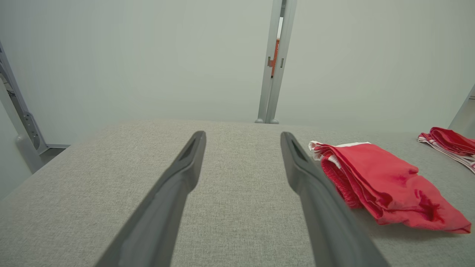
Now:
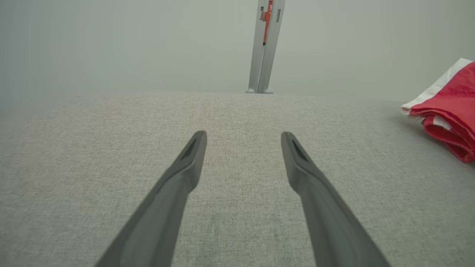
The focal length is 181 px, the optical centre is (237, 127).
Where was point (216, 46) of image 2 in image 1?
[233, 85]
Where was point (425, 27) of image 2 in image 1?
[408, 68]
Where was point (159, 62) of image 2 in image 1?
[186, 97]
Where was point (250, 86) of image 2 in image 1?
[259, 117]
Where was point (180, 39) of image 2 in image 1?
[204, 80]
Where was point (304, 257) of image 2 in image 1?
[289, 218]
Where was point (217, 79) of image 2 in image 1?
[232, 110]
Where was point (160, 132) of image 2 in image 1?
hidden
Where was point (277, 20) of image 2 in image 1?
[281, 66]
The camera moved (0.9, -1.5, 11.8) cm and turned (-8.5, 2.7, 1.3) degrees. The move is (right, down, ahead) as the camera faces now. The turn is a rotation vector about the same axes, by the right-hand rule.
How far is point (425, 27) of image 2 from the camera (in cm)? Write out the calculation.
Match in image 1: (408, 68)
Lens distortion: too large to triangulate
Estimated depth: about 59.7 cm
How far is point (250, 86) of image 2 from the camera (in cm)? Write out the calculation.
Match in image 1: (259, 117)
Lens distortion: small
With the camera's turn undone = (259, 117) rotated by (8.5, -2.7, -1.3) degrees = (250, 89)
Shift in y = 89 - 86 = 3 px, too small to triangulate
Estimated depth: about 67.3 cm
